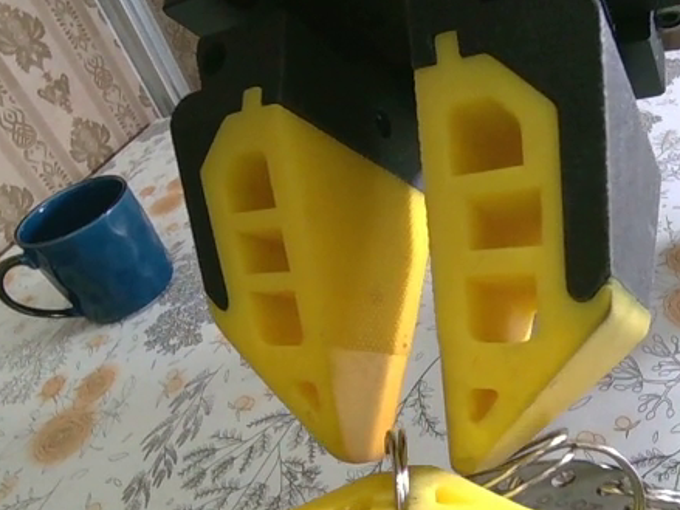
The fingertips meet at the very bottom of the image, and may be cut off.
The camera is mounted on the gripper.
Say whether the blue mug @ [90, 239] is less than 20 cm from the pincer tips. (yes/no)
No
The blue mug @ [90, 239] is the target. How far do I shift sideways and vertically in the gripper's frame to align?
21.8 cm to the left, 8.8 cm down
